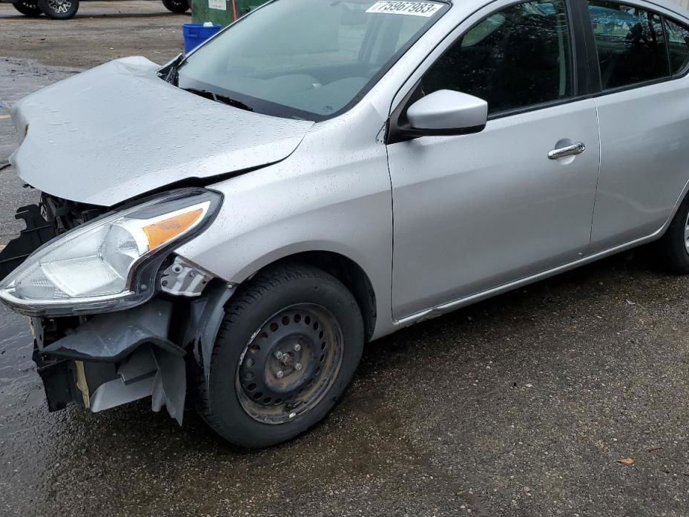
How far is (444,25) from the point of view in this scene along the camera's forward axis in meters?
3.16

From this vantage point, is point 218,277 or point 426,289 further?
point 426,289

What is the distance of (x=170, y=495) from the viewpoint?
268cm

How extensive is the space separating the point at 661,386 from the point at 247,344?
196 centimetres

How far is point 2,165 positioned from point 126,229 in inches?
171

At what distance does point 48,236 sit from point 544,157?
2.15 m

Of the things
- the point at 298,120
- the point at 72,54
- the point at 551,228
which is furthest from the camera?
the point at 72,54

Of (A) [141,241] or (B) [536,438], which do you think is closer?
(A) [141,241]

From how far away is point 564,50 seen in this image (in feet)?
11.9

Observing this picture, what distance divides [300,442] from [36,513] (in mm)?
959

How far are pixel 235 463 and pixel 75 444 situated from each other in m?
0.63

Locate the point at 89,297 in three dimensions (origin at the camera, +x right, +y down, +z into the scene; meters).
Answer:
(-0.81, 0.12, 2.43)

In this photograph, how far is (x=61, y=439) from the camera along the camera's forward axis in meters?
2.95

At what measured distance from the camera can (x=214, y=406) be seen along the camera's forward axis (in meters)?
2.66

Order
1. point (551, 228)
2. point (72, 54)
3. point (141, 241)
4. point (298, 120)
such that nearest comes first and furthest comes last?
1. point (141, 241)
2. point (298, 120)
3. point (551, 228)
4. point (72, 54)

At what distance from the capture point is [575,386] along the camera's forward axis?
343cm

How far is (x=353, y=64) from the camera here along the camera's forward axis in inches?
128

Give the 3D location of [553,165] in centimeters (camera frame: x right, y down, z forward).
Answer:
(96, -43, 347)

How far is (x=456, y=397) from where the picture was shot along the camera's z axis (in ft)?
10.9

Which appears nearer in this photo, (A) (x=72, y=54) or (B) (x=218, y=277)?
(B) (x=218, y=277)

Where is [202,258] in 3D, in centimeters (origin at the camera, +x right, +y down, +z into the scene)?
(-46, 0, 248)

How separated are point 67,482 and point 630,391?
7.77 ft

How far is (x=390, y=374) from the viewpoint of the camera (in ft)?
11.4
